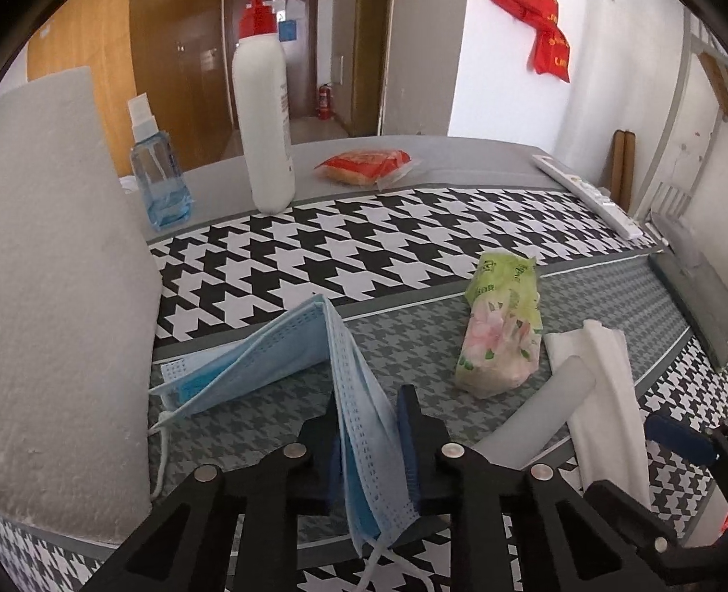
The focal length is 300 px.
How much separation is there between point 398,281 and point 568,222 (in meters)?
0.214

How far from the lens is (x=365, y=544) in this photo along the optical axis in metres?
0.082

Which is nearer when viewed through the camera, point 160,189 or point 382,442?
point 382,442

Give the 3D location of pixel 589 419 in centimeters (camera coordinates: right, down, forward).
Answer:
(11.5, 6.0, 10.8)

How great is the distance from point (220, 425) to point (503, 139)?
4.966 feet

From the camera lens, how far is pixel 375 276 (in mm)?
179

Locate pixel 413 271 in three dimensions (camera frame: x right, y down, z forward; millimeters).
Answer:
(31, -15, 182)

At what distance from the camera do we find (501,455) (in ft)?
0.321

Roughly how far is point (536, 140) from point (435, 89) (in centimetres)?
58.9

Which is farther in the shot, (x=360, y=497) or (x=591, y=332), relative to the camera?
(x=591, y=332)

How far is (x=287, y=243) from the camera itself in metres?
0.199

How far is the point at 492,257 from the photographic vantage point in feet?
0.479

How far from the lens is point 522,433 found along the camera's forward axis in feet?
0.336

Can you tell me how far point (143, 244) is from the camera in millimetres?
144

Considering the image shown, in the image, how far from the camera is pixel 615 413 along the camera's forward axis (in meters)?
0.097

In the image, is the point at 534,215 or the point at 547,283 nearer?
the point at 547,283

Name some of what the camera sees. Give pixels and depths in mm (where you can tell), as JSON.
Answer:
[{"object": "large white roll", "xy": [58, 296]}, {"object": "white pump bottle", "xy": [264, 123], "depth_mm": 171}, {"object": "red packet", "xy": [364, 166], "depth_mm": 243}, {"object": "clear blue spray bottle", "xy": [157, 175]}, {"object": "blue face mask", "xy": [355, 392], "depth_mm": 93}]

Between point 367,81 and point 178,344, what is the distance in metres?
2.642
